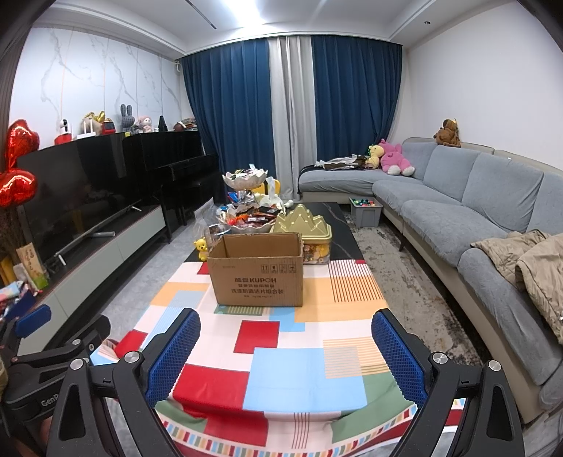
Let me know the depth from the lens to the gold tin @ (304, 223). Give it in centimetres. 72 cm
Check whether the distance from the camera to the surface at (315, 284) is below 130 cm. yes
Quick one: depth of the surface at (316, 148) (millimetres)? 2840 mm
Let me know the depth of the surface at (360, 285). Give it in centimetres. 62 cm
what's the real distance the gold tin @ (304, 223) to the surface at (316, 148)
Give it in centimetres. 240 cm
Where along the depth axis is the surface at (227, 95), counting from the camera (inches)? 101 in
